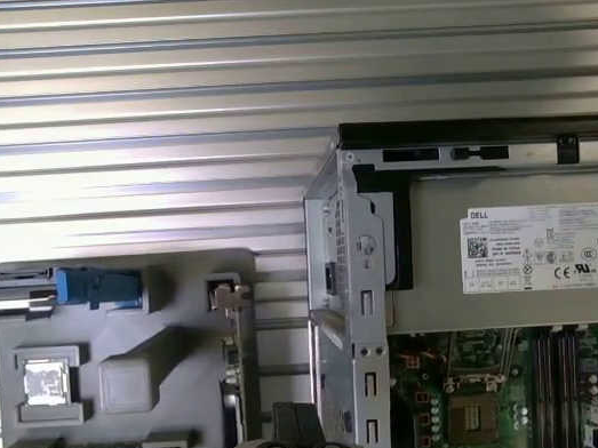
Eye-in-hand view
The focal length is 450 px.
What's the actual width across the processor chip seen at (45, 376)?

0.035 m

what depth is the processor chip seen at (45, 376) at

0.362 m

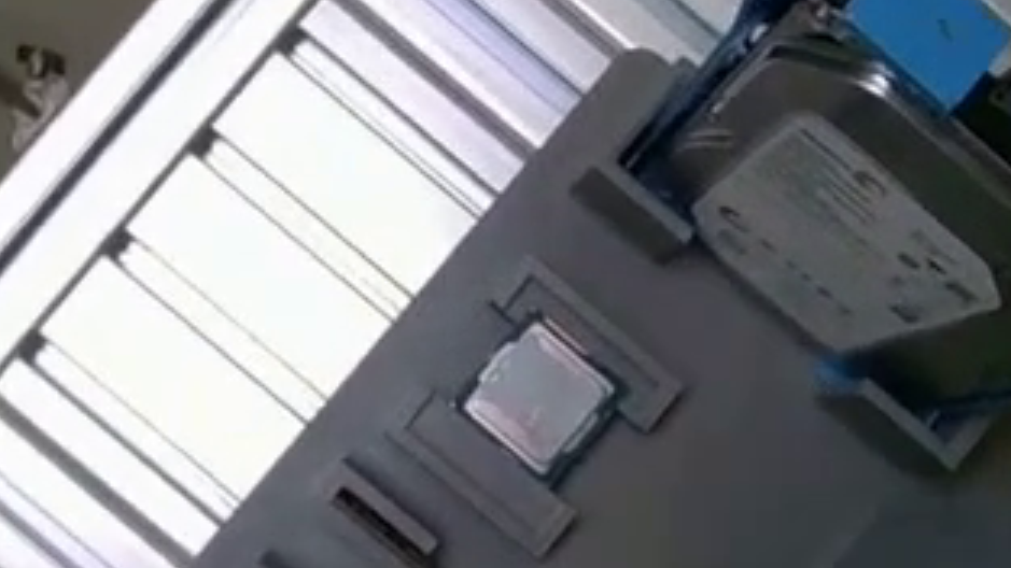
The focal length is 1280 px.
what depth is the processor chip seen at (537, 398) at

0.357 m

